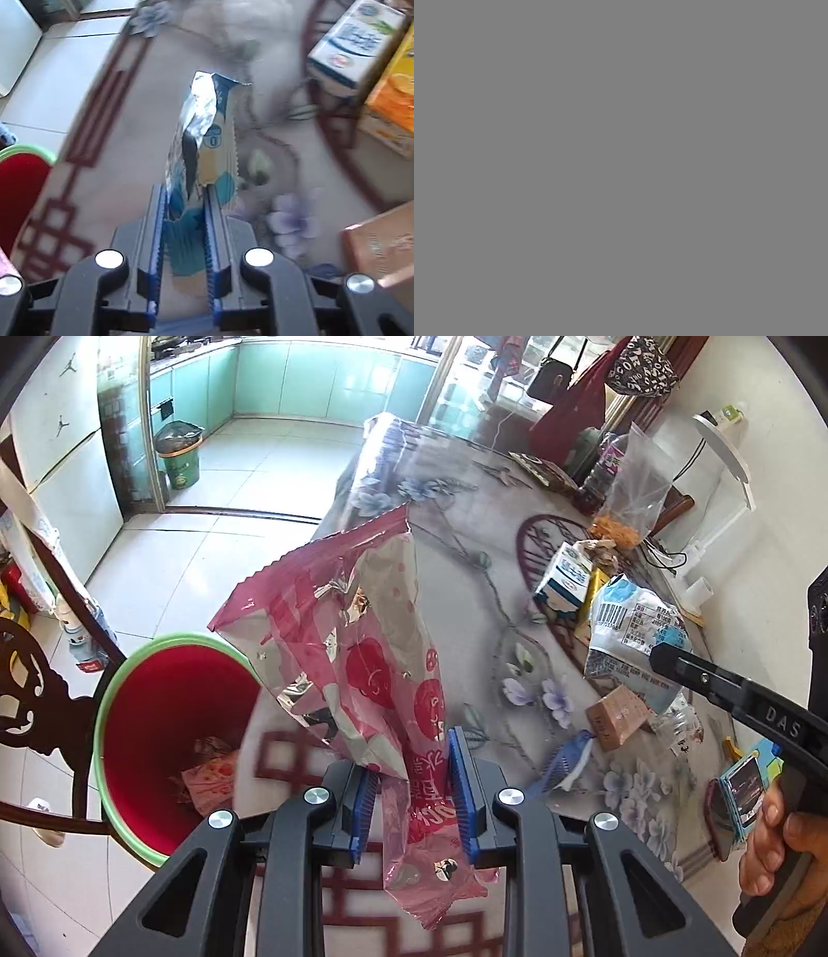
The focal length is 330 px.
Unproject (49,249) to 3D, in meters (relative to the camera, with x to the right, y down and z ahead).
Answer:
(-0.150, 0.085, 0.292)

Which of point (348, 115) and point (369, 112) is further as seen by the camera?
point (348, 115)

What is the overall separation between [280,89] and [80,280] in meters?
0.27

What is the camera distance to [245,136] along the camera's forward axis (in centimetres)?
29.6

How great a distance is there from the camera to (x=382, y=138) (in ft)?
0.84

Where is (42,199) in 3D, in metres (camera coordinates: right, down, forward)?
(-0.171, 0.039, 0.317)

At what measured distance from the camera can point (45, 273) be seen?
283 millimetres

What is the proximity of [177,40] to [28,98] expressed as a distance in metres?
1.44

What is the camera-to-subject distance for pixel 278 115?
0.971 ft

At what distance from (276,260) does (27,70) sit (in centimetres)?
191.1

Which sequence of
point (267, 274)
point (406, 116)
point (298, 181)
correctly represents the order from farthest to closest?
point (298, 181) > point (406, 116) > point (267, 274)

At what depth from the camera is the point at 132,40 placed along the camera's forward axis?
38.2 cm

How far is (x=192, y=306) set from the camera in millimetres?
246

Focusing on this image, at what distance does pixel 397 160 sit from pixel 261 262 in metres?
0.23

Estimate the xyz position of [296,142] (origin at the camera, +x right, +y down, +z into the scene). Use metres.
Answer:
(0.078, -0.021, 0.281)

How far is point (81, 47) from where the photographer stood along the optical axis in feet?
5.10

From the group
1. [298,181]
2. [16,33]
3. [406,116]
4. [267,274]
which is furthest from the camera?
[16,33]

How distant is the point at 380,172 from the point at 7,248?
58.3 centimetres

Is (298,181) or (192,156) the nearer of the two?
(192,156)

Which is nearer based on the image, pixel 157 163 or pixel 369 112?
pixel 369 112

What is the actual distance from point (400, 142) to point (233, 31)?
22.0 cm

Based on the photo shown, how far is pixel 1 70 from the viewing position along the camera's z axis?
1.46 meters

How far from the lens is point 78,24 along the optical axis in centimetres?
165.7
